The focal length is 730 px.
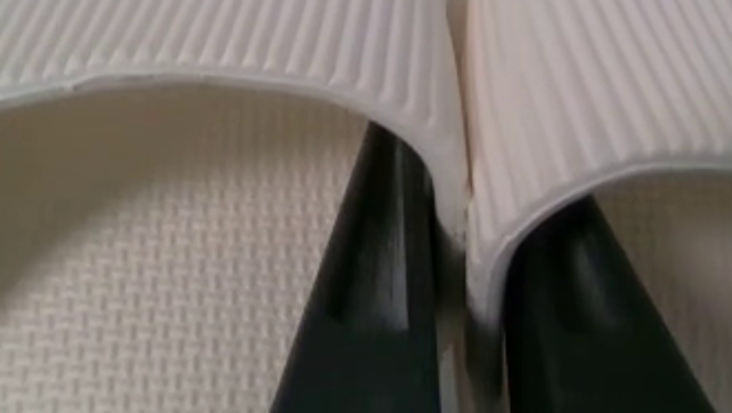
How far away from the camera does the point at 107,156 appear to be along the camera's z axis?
0.144m

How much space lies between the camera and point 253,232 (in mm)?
140

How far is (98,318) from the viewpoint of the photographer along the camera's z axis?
0.450ft

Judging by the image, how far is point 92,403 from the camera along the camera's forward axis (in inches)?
5.13

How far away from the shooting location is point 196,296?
13.7cm

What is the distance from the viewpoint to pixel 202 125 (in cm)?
14.5

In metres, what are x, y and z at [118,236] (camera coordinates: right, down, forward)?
(-0.047, 0.005, 0.142)

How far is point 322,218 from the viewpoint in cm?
13.9

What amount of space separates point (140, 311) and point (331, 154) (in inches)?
1.80

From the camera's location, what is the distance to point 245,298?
134mm

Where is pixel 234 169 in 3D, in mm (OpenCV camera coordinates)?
(-26, -8, 144)

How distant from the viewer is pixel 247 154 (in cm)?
14.5

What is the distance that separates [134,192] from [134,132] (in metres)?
0.012

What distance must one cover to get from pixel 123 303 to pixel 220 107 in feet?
0.135

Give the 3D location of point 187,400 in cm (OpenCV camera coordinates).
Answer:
(-3.0, 3.2, 12.6)
